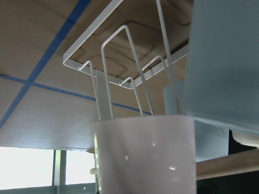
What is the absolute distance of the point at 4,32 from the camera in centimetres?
21.1

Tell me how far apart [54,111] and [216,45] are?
384 millimetres

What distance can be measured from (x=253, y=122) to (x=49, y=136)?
56.2 centimetres

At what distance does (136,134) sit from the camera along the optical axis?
4.01 inches

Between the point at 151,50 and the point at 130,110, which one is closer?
the point at 151,50

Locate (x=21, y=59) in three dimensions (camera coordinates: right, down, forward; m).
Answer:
(-0.146, -0.050, 0.253)

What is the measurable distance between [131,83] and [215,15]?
25.3 cm

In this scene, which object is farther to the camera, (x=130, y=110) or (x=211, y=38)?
(x=130, y=110)

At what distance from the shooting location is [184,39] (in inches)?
10.04

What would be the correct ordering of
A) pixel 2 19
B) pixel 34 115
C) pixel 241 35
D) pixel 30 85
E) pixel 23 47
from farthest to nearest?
pixel 34 115, pixel 30 85, pixel 23 47, pixel 2 19, pixel 241 35

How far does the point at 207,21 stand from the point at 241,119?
0.153 feet

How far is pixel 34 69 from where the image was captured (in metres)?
0.28

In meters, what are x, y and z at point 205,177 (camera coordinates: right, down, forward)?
(0.060, 0.064, 0.149)

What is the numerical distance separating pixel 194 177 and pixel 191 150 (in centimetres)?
1.7

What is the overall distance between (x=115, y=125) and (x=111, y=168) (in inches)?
0.98

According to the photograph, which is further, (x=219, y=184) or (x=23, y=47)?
(x=219, y=184)

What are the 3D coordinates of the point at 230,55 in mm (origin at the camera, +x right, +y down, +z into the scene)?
(43, -18, 79)

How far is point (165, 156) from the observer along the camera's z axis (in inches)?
3.95

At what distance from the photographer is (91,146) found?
70.2 centimetres

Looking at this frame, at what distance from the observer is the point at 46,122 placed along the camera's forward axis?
0.45m

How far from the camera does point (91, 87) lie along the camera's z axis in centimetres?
33.5

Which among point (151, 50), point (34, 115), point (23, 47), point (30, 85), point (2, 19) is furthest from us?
point (34, 115)

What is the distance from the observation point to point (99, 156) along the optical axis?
11.7 cm
